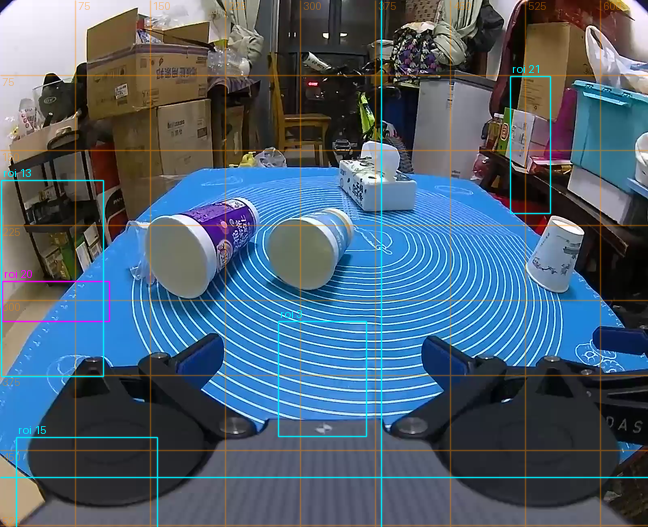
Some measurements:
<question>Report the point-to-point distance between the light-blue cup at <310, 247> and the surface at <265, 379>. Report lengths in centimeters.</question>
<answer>Roughly 11.8cm.</answer>
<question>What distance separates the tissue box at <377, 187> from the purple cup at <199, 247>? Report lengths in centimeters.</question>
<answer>Roughly 28.3cm.</answer>
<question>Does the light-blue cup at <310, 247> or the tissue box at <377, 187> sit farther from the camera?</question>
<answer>The tissue box.</answer>
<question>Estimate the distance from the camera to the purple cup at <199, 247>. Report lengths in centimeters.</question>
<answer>Roughly 23.1cm.</answer>
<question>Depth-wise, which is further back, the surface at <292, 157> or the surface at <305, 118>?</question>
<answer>The surface at <292, 157>.</answer>
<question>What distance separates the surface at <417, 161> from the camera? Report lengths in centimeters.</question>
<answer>Roughly 187.1cm.</answer>
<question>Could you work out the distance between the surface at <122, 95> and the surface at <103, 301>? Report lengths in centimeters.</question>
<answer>Roughly 81.0cm.</answer>
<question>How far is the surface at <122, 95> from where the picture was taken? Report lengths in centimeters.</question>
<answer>Roughly 66.9cm.</answer>
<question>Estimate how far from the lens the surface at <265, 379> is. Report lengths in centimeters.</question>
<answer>Roughly 19.4cm.</answer>
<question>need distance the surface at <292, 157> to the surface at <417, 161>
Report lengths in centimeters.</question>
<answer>Roughly 110.3cm.</answer>
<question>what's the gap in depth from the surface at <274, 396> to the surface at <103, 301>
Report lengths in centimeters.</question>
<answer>Roughly 6.2cm.</answer>
